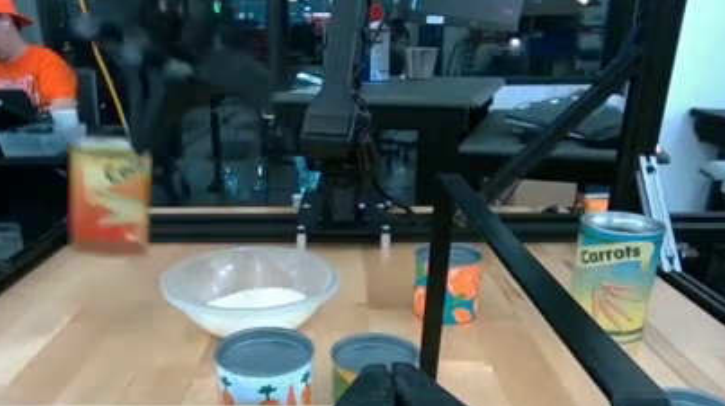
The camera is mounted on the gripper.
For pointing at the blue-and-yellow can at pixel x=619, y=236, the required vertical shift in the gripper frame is down.
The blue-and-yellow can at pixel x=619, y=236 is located 16.6 in from the end effector's fingertips.
